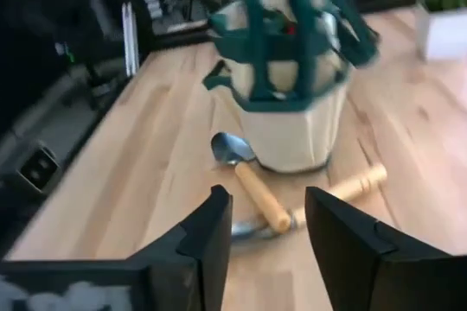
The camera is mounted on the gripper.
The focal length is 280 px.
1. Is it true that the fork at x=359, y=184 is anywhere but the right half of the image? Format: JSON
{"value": "no"}
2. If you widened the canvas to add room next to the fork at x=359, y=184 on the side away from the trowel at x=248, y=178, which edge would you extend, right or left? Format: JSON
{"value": "right"}
